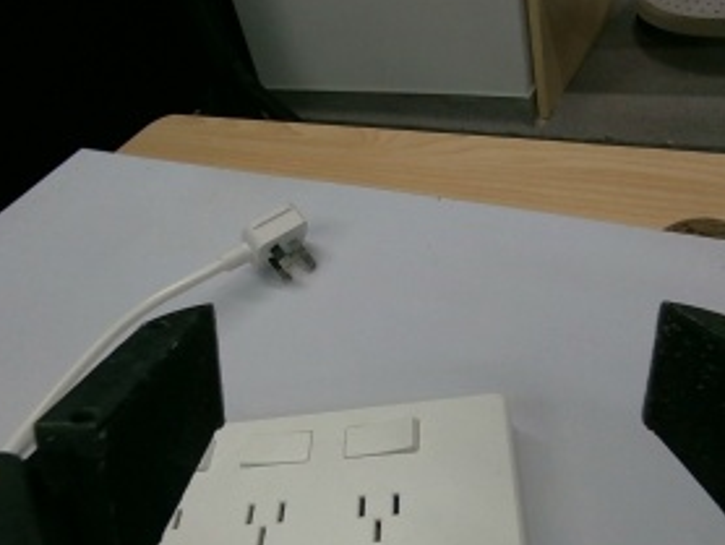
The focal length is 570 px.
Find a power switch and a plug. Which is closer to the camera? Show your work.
Power switch: pixel (392, 436), depth ≈ 21.8 cm
Plug: pixel (277, 230), depth ≈ 32.2 cm
Compare the depths: 21.8 < 32.2
Closer: power switch
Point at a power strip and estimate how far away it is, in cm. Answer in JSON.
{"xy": [350, 512], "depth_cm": 20.3}
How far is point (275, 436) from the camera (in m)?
0.233
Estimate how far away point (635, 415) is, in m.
0.224
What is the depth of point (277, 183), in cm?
41.6
